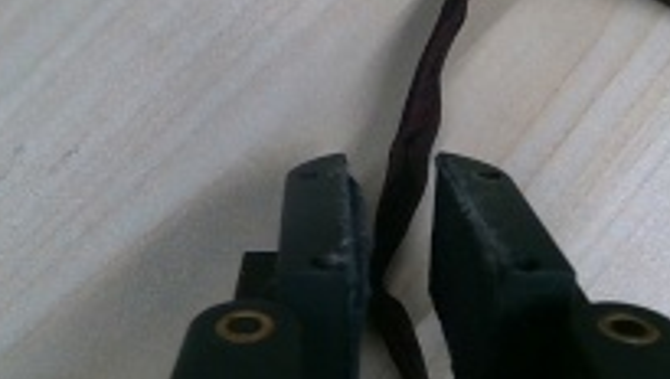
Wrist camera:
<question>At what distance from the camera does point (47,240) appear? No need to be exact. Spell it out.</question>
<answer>one hundred sixteen millimetres</answer>
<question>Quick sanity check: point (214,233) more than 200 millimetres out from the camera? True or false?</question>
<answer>false</answer>
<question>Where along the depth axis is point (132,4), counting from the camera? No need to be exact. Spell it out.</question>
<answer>one hundred twenty millimetres</answer>
